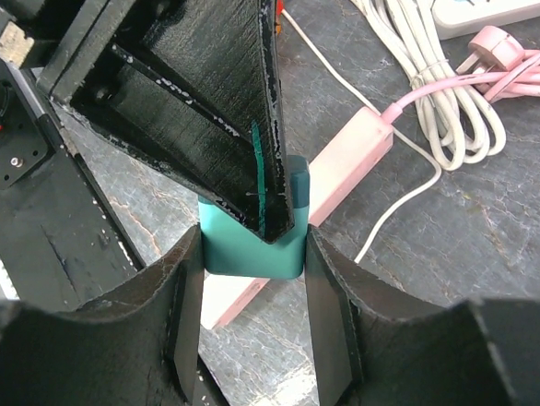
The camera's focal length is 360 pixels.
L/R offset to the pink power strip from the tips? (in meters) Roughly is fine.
From here, 0.07m right.
